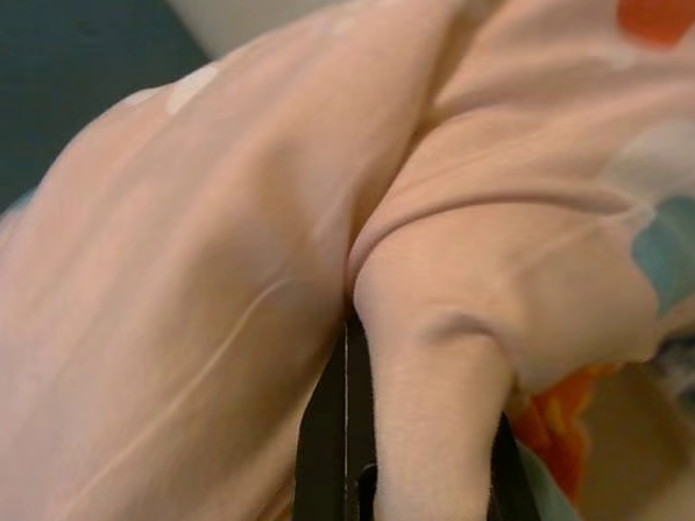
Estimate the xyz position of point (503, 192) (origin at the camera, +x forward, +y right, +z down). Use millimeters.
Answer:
(86, 28, -12)

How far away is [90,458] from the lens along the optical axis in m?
0.076

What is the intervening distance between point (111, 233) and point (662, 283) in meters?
0.111

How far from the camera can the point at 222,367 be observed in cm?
8.0

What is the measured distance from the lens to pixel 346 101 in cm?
9.4

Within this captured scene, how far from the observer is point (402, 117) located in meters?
0.095

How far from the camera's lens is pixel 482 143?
3.63 inches

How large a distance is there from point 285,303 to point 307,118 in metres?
0.037

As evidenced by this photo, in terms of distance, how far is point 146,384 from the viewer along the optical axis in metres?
0.076

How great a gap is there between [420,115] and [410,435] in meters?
0.063

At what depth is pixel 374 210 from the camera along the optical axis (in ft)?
0.302

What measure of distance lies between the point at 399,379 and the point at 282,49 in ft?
0.270

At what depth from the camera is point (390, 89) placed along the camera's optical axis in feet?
0.310

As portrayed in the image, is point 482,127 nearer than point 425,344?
No

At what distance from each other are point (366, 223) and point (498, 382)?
0.125ft

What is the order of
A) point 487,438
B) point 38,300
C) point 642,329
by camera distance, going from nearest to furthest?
point 487,438 < point 642,329 < point 38,300

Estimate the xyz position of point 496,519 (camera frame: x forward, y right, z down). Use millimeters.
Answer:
(61, 19, 33)

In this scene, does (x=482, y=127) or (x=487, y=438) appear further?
(x=482, y=127)

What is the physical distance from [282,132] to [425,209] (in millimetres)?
32

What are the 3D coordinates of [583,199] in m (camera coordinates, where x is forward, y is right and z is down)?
(0.086, 0.043, -0.011)

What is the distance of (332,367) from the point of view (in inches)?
3.18

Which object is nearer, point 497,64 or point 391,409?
point 391,409

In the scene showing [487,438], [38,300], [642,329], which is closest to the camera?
[487,438]
